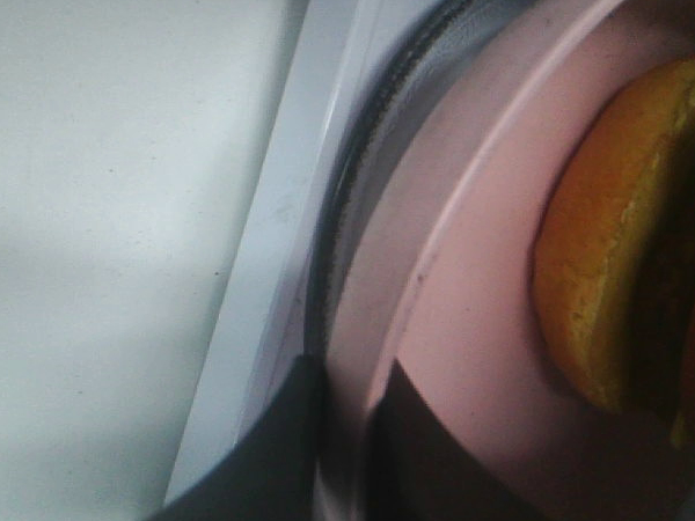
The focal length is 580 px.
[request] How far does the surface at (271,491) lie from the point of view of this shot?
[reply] 70 millimeters
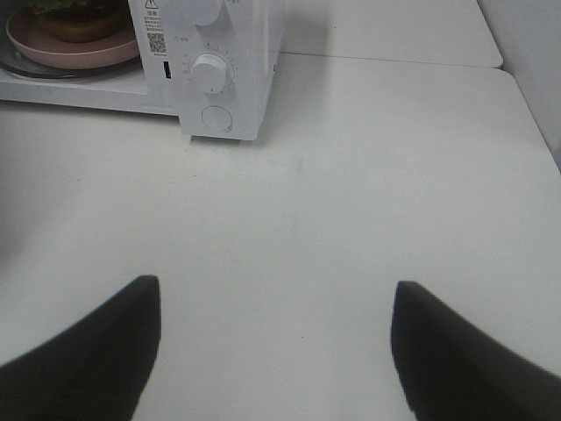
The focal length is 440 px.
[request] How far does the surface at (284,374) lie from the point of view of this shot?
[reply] 353 millimeters
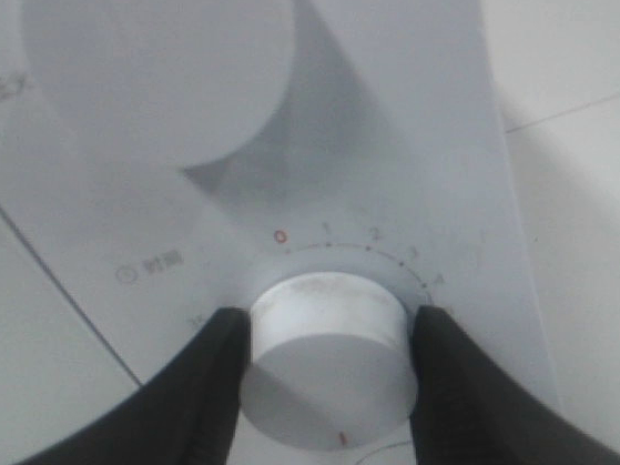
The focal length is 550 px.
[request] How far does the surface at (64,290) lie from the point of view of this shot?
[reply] 117 millimeters
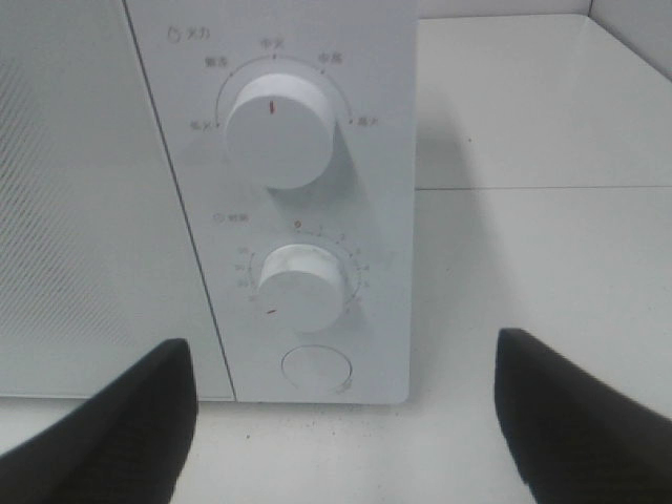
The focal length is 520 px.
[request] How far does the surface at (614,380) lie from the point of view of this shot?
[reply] 316 millimeters
